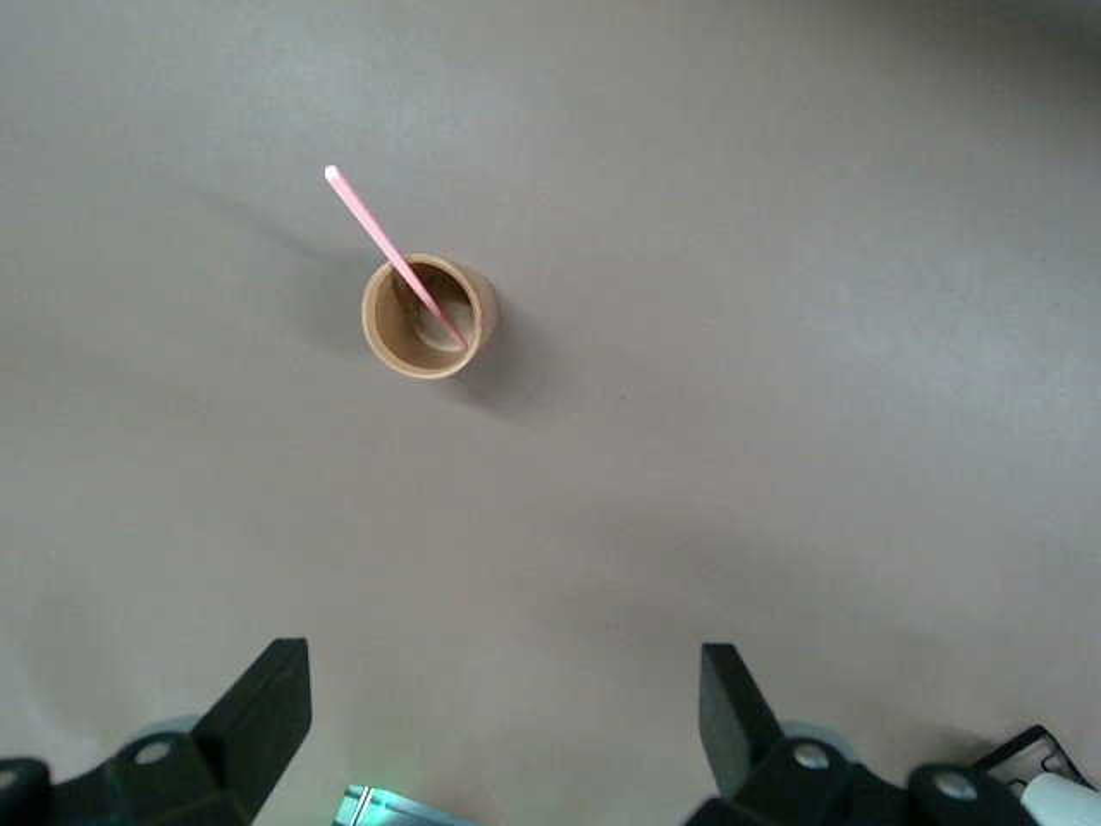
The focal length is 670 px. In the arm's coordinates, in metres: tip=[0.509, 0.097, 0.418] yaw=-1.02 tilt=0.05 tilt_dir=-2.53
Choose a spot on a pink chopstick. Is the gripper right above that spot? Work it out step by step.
Pink chopstick: at (334, 176)
Spot straight below the gripper: (535, 402)
Error right in the image: about -0.099 m
Error up in the image: about 0.152 m
Image right, in the arm's axes = (cos(yaw), sin(yaw)) = (cos(-1.02), sin(-1.02)) = (0.523, -0.852)
Image up, in the arm's axes = (-sin(yaw), cos(yaw)) = (0.852, 0.523)
Move = error right * image right + error up * image up = -0.099 * (0.523, -0.852) + 0.152 * (0.852, 0.523) = (0.078, 0.164) m
New position = tip + move = (0.509, 0.097) + (0.078, 0.164) = (0.587, 0.261) m
Length of the move = sqrt(0.078^2 + 0.164^2) = 0.182 m
Lined up (within 0.02 m)? 0.182 >= 0.02, so no
